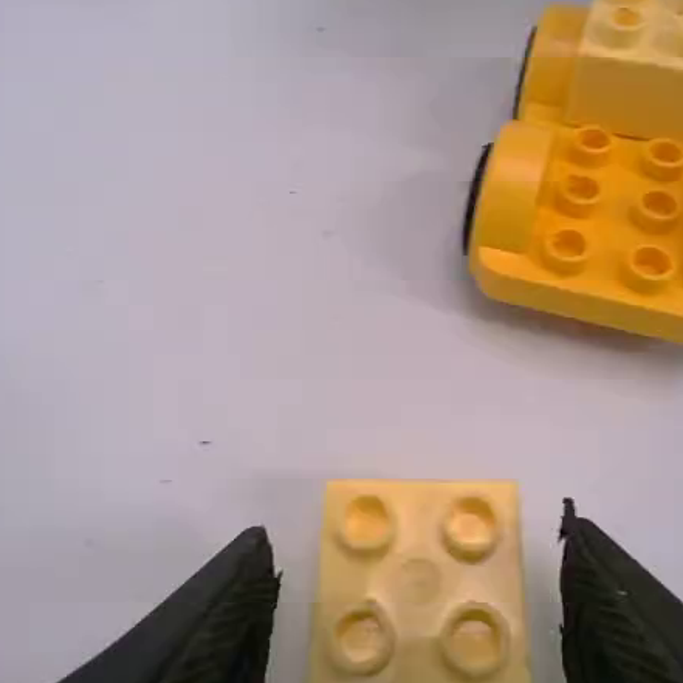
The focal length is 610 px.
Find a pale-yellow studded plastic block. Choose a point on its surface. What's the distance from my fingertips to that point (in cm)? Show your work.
Where the fingertips would meet: at (417, 555), depth ≈ 9.5 cm
Pale-yellow studded plastic block: at (420, 607), depth ≈ 8.4 cm
Forward = object depth - fingertip depth = 8.4 - 9.5 = -1.1 cm
Right of the fingertips ≈ 0.0 cm
Down from the fingertips ≈ 0.4 cm
Straight-line distance = sqrt(forward^2 + right^2 + down^2) = sqrt((-1.1)^2 + 0.0^2 + 0.4^2) = 1.2 cm
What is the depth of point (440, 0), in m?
0.210
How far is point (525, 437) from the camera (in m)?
0.125
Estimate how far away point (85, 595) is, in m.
0.111
